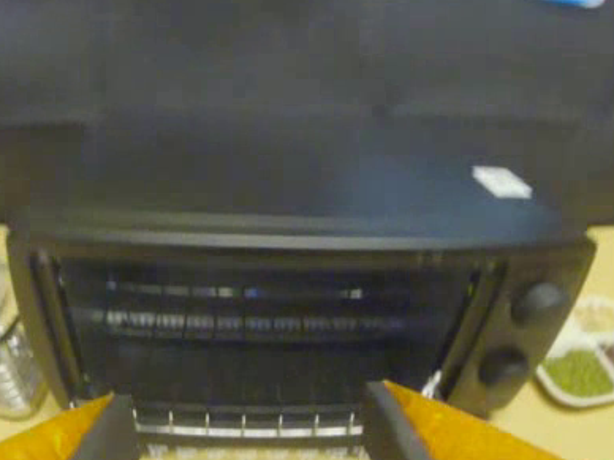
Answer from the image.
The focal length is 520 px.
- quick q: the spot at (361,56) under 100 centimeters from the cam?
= yes
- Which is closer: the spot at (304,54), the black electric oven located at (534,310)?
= black electric oven located at (534,310)
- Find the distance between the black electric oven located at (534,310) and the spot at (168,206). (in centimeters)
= 23.3
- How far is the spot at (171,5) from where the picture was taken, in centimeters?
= 45.7
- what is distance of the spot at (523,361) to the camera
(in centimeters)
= 31.8
